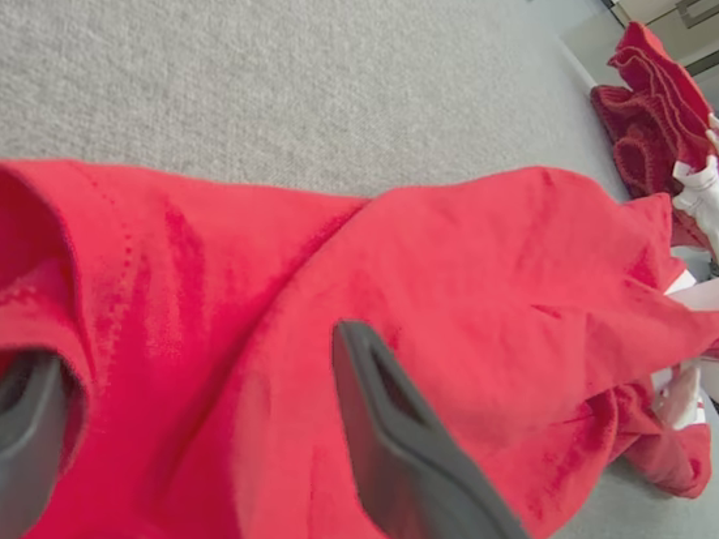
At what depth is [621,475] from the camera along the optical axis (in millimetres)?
338

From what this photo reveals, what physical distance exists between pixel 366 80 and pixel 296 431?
0.127m

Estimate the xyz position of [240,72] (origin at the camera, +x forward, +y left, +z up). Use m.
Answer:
(0.169, 0.031, 0.052)

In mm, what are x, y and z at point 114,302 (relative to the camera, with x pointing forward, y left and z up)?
(102, 41, -5)

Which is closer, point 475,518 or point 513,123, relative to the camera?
point 475,518

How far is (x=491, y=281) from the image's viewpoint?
0.688 feet

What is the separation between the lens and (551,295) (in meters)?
0.236

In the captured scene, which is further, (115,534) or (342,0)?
(342,0)

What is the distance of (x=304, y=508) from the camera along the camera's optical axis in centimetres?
14.5

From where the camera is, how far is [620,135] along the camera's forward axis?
518 millimetres

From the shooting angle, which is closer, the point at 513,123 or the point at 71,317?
the point at 71,317

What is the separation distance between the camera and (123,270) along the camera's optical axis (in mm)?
104

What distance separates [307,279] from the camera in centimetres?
14.2

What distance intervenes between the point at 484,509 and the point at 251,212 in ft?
0.270

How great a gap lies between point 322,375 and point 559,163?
0.258m

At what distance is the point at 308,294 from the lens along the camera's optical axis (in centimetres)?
14.2

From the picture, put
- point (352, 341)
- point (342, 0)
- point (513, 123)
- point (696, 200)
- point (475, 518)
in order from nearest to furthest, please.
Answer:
point (475, 518), point (352, 341), point (342, 0), point (513, 123), point (696, 200)

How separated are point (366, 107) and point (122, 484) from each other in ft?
0.481

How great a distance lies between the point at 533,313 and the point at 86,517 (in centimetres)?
15.3

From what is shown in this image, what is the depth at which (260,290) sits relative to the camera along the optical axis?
0.133 metres

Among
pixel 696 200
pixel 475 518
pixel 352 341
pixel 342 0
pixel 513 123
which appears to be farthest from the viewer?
pixel 696 200

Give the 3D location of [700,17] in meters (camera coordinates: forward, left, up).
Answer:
(3.401, -1.497, 1.133)

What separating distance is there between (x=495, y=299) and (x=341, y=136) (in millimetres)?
67
